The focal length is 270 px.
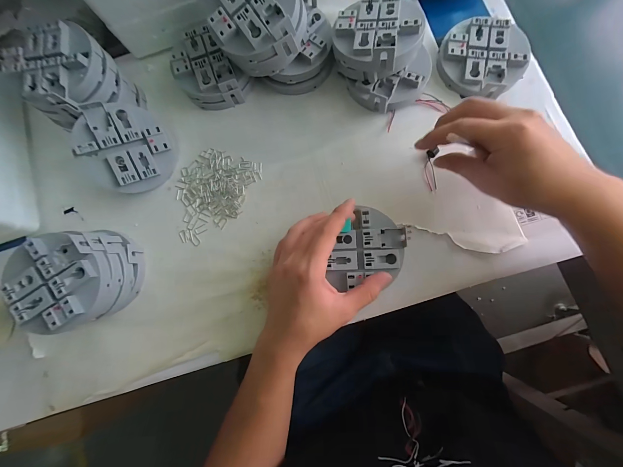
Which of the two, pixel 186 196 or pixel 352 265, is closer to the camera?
pixel 352 265

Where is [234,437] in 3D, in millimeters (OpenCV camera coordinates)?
(-81, 215, 288)

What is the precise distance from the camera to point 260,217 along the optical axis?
0.346 metres

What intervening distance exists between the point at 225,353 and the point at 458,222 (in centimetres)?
31.5

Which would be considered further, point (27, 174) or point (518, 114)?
point (27, 174)

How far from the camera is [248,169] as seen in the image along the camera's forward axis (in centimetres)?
35.7

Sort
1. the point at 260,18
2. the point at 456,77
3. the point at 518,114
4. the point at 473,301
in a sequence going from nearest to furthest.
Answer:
1. the point at 518,114
2. the point at 260,18
3. the point at 456,77
4. the point at 473,301

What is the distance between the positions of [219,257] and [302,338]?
0.493 ft

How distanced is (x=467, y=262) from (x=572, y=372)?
786mm

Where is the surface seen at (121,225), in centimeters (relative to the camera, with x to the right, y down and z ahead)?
(-25.1, -1.0, 36.0)

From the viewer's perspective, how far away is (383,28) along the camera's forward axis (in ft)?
0.996

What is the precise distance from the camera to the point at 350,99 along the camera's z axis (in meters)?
0.361

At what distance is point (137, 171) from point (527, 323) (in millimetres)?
1253

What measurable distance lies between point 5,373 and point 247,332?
36.3 cm

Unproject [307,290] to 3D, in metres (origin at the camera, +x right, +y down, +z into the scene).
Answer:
(-0.004, 0.054, 0.257)

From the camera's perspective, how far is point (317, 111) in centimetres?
36.1

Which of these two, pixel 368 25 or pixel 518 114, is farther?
pixel 368 25

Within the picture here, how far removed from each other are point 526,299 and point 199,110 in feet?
3.931

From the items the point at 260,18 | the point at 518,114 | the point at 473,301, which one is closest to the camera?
the point at 518,114

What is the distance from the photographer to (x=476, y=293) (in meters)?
1.043

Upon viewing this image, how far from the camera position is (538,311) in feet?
3.204

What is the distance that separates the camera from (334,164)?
0.349 metres

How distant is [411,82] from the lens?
1.085ft
